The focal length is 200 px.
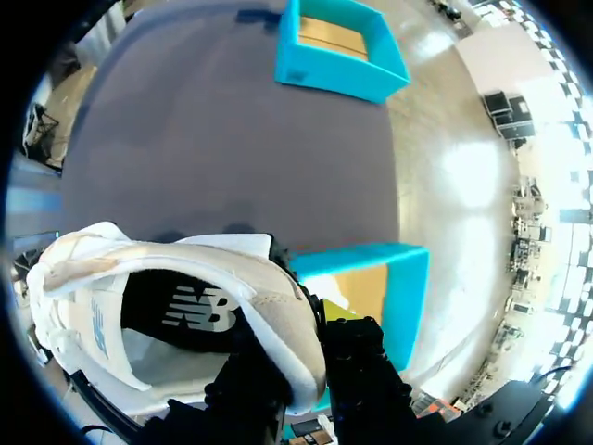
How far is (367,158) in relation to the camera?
0.460 m

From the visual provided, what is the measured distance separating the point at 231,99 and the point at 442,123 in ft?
8.399

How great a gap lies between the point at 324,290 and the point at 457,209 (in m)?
2.428

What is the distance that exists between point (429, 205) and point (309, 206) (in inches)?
69.82

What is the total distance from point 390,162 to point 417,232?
1423mm

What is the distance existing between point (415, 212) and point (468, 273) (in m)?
1.818

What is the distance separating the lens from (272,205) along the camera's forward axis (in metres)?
0.389

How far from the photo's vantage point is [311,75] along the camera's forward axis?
1.113 ft

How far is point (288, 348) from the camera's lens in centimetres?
6.1

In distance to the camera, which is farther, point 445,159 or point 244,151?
point 445,159

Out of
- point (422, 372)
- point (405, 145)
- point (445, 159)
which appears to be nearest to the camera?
point (405, 145)

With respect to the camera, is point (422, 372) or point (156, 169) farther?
point (422, 372)

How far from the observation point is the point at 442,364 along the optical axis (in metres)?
2.409

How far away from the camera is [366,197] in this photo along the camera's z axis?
465 mm

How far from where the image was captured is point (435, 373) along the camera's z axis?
7.785 feet

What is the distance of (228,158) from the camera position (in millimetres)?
349

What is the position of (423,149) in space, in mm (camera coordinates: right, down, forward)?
(1165, -800, 1632)

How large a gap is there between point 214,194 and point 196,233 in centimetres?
8.5

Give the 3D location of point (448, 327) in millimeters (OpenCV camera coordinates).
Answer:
(2194, 1571, 2197)

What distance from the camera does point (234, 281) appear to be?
0.073 m

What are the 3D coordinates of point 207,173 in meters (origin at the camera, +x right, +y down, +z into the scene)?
(-0.202, -0.107, 0.337)

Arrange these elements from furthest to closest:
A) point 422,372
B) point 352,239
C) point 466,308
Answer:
point 466,308 > point 422,372 > point 352,239
